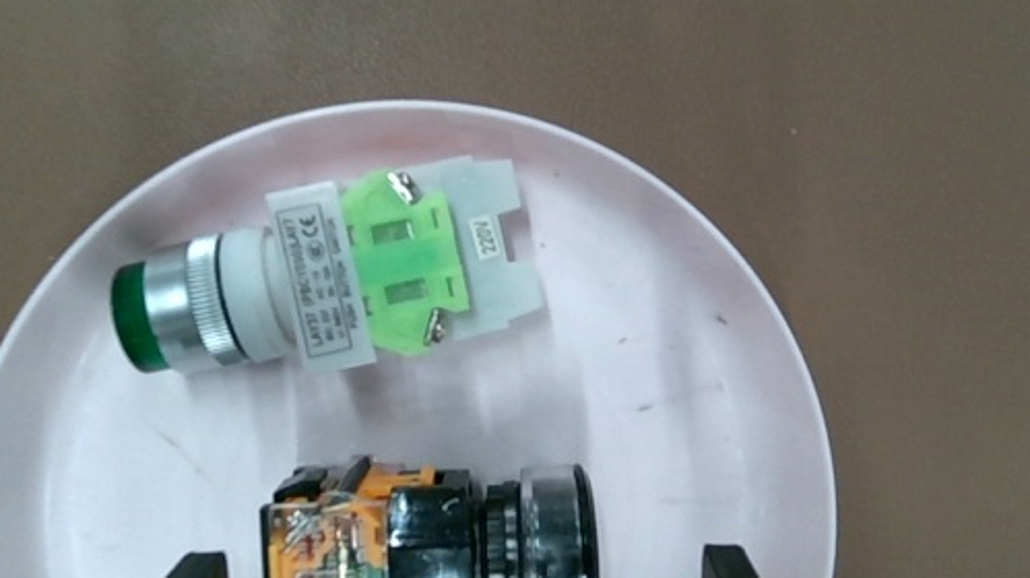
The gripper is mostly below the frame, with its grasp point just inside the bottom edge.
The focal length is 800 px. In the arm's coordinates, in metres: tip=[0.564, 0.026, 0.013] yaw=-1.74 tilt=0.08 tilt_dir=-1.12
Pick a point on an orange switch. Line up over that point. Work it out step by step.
Orange switch: at (409, 566)
Going straight down, the gripper lands at: (470, 567)
Offset right in the image ~ -0.013 m
Offset up in the image ~ 0.002 m
Image right, in the arm's axes = (cos(yaw), sin(yaw)) = (cos(-1.74), sin(-1.74)) = (-0.168, -0.986)
Image up, in the arm's axes = (-sin(yaw), cos(yaw)) = (0.986, -0.168)
Move = offset right * image right + offset up * image up = -0.013 * (-0.168, -0.986) + 0.002 * (0.986, -0.168) = (0.004, 0.012) m
New position = tip + move = (0.564, 0.026) + (0.004, 0.012) = (0.568, 0.038) m
Length of the move = sqrt(0.004**2 + 0.012**2) = 0.013 m
Already lined up (within 0.02 m)? 0.013 < 0.02, so yes
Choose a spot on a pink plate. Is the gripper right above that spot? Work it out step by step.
Pink plate: at (739, 358)
Going straight down, the gripper lands at: (470, 567)
Offset right in the image ~ 0.063 m
Offset up in the image ~ 0.038 m
Image right, in the arm's axes = (cos(yaw), sin(yaw)) = (cos(-1.74), sin(-1.74)) = (-0.168, -0.986)
Image up, in the arm's axes = (-sin(yaw), cos(yaw)) = (0.986, -0.168)
Move = offset right * image right + offset up * image up = 0.063 * (-0.168, -0.986) + 0.038 * (0.986, -0.168) = (0.027, -0.069) m
New position = tip + move = (0.564, 0.026) + (0.027, -0.069) = (0.591, -0.043) m
Length of the move = sqrt(0.027**2 + (-0.069)**2) = 0.074 m
Lined up (within 0.02 m)? 0.074 >= 0.02, so no
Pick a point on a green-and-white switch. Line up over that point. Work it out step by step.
Green-and-white switch: at (339, 287)
Going straight down, the gripper lands at: (470, 567)
Offset right in the image ~ -0.024 m
Offset up in the image ~ 0.058 m
Image right, in the arm's axes = (cos(yaw), sin(yaw)) = (cos(-1.74), sin(-1.74)) = (-0.168, -0.986)
Image up, in the arm's axes = (-sin(yaw), cos(yaw)) = (0.986, -0.168)
Move = offset right * image right + offset up * image up = -0.024 * (-0.168, -0.986) + 0.058 * (0.986, -0.168) = (0.061, 0.014) m
New position = tip + move = (0.564, 0.026) + (0.061, 0.014) = (0.625, 0.040) m
Length of the move = sqrt(0.061**2 + 0.014**2) = 0.063 m
Already lined up (within 0.02 m)? 0.063 >= 0.02, so no
